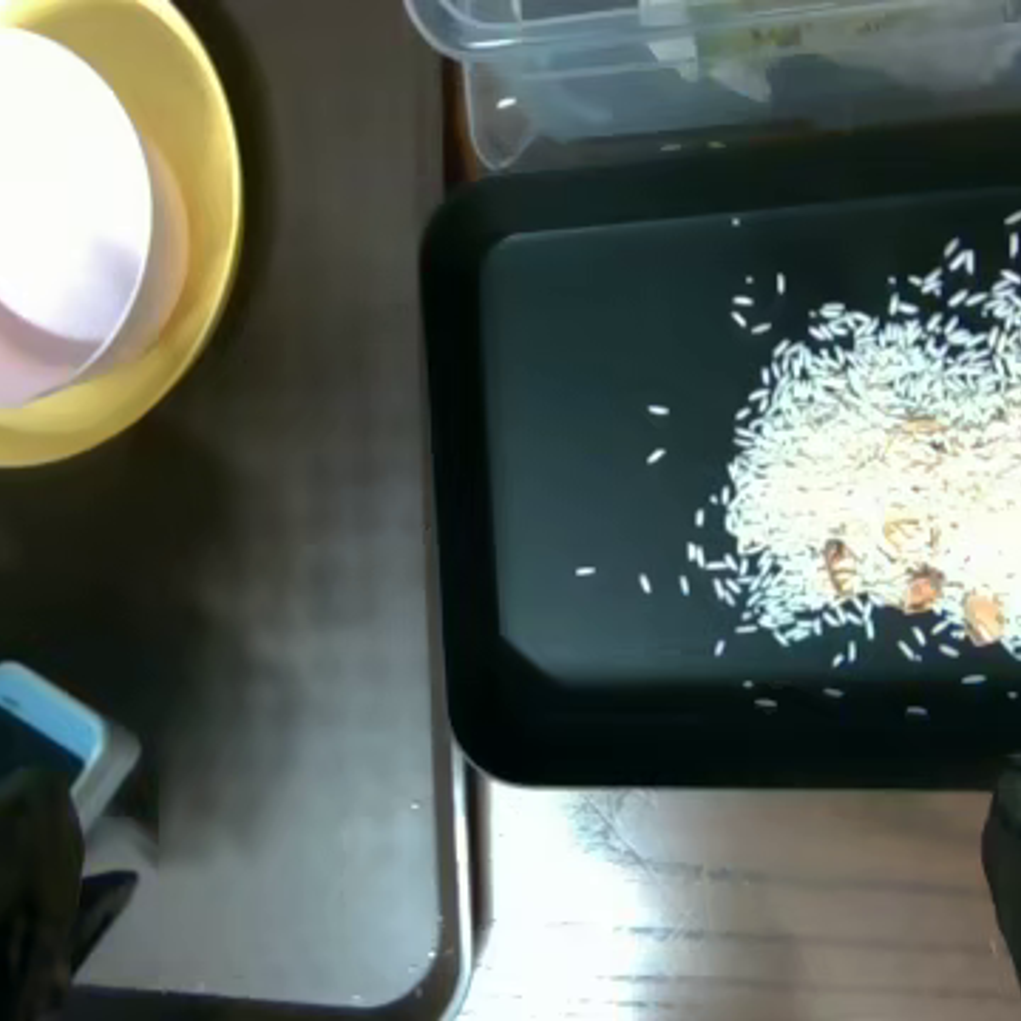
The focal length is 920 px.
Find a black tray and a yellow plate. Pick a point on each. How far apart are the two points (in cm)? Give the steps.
Black tray: pixel (588, 265), depth ~ 30.6 cm
Yellow plate: pixel (177, 86), depth ~ 31.3 cm
Gap in the image plane ~ 15.4 cm
Depth gap = 31.3 - 30.6 = 0.7 cm
Total distance = sqrt(gap in the image plane**2 + depth gap**2) = sqrt(15.4**2 + 0.7**2) = 15.4 cm
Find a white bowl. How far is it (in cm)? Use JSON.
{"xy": [1, 202], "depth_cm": 33.7}
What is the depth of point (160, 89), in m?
0.32
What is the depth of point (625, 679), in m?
0.32
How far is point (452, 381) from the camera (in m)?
0.31
